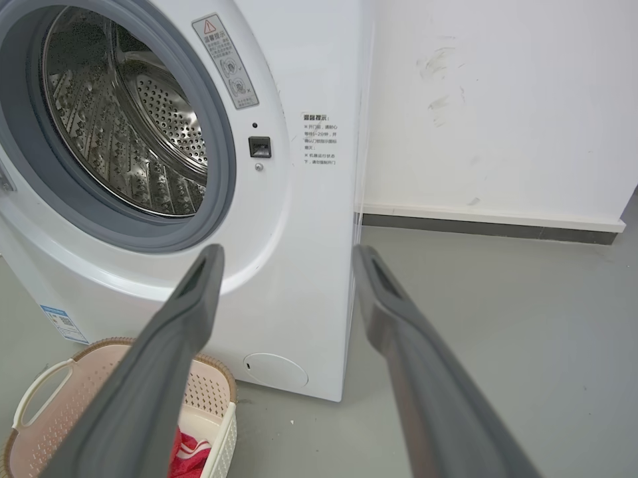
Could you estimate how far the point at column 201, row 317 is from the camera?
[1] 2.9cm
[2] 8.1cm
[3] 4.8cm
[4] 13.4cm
2
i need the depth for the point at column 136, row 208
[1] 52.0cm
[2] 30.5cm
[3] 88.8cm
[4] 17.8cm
1
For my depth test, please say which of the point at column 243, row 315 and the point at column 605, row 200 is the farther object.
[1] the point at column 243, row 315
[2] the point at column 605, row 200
2
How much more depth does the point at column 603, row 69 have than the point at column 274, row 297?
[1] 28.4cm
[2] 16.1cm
1
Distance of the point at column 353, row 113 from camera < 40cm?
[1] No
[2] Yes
2
